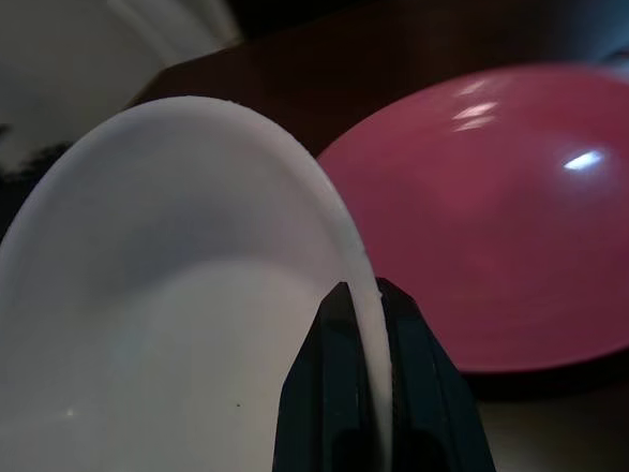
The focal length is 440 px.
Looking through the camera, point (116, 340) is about 0.149m away.
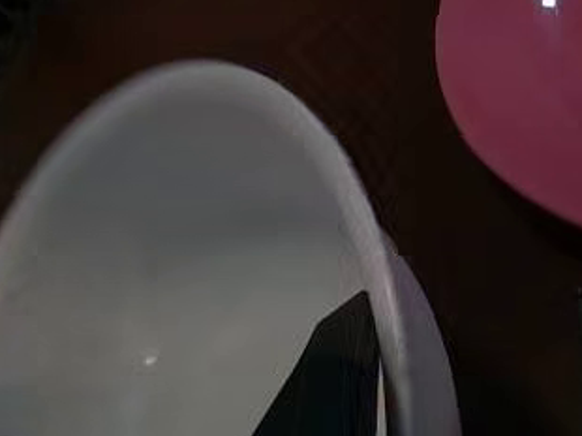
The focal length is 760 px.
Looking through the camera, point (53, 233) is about 0.188m away.
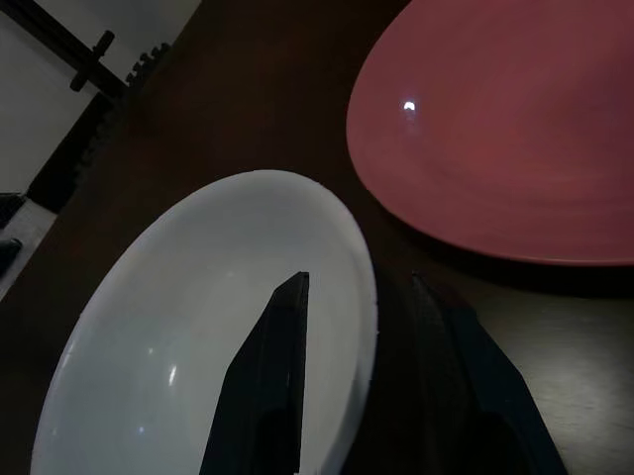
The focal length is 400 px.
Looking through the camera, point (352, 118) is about 0.200m away.
